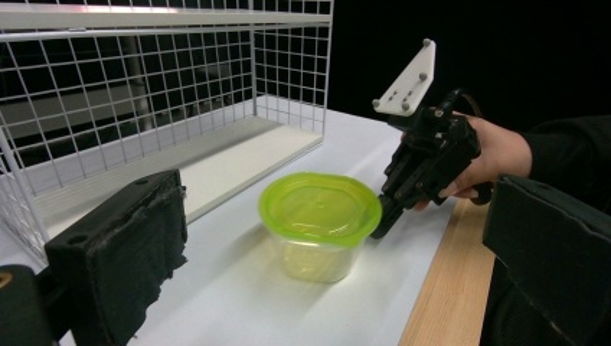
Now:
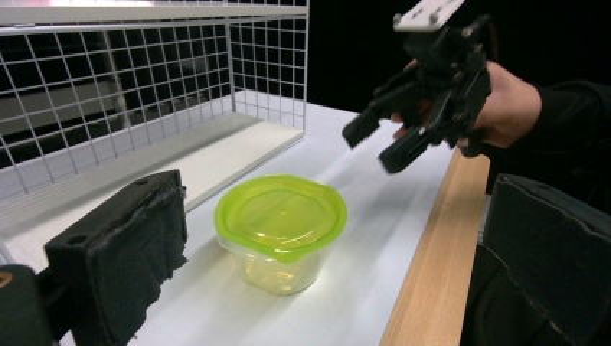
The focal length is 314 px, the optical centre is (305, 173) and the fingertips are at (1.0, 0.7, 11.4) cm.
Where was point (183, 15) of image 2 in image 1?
[211, 21]
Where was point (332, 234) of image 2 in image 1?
[365, 228]
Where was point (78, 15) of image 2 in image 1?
[116, 20]
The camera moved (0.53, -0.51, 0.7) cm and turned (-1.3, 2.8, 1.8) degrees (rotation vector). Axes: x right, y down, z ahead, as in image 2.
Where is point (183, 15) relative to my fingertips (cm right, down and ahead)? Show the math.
In image 1: (211, 21)
Lens distortion: small
Without the rotation = (211, 21) rotated by (1.3, -2.8, -1.8) degrees = (188, 13)
Shift in x = 188 - 183 = 5 px, too small to triangulate
Estimated depth ~ 27.3 cm
Right of the camera ~ -10.7 cm
Down from the camera ~ -13.9 cm
Offset = (right, down, depth) - fingertips = (-10.7, -13.9, 27.3) - (1.0, 0.7, 11.4) = (-11.7, -14.6, 15.9) cm
Between the fingers? no
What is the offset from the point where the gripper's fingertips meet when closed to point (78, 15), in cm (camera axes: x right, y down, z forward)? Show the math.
In image 1: (116, 20)
Lens distortion: small
Without the rotation = (116, 20) rotated by (1.3, -2.8, -1.8) degrees = (87, 13)
Shift in x = 87 - 78 = 9 px, too small to triangulate
Estimated depth ~ 20.5 cm
Right of the camera ~ -15.0 cm
Down from the camera ~ -10.5 cm
Offset = (right, down, depth) - fingertips = (-15.0, -10.5, 20.5) - (1.0, 0.7, 11.4) = (-16.0, -11.2, 9.1) cm
Between the fingers? no
